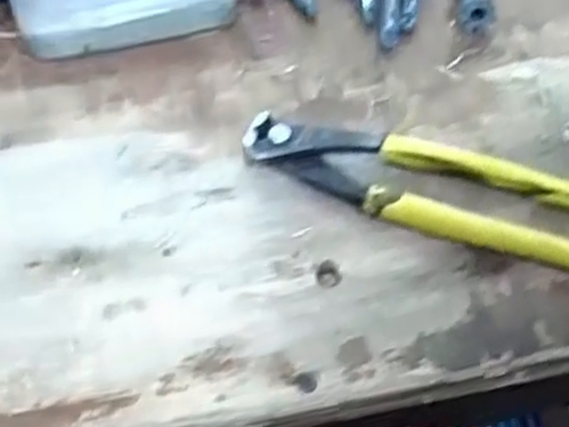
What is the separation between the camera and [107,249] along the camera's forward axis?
1.126ft

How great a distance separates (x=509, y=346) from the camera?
314mm

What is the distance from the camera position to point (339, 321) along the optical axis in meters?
0.32

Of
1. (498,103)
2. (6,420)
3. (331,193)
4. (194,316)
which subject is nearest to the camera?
(6,420)

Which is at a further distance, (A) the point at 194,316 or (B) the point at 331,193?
(B) the point at 331,193

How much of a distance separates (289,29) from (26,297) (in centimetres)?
21.2

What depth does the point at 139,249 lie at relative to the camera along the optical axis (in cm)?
34.3

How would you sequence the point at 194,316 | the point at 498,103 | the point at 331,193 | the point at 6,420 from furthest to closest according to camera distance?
the point at 498,103
the point at 331,193
the point at 194,316
the point at 6,420

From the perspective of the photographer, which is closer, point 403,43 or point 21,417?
point 21,417

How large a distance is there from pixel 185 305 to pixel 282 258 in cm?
4.6

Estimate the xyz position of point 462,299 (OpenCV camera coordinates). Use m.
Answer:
(0.074, 0.036, 0.328)

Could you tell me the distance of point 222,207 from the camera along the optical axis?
0.36m

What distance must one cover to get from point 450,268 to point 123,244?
140 millimetres

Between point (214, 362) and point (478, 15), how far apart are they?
0.26m

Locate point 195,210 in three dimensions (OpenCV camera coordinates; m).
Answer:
(-0.040, -0.001, 0.358)

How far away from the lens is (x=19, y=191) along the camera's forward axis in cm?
36.2

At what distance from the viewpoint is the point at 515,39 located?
1.468 ft

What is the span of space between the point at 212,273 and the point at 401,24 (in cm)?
18.9

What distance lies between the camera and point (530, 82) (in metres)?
0.42

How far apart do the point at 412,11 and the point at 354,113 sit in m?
0.09

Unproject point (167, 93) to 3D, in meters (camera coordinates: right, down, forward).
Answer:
(-0.060, -0.061, 0.408)

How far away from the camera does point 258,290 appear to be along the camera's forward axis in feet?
1.09

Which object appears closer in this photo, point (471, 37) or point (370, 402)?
point (370, 402)
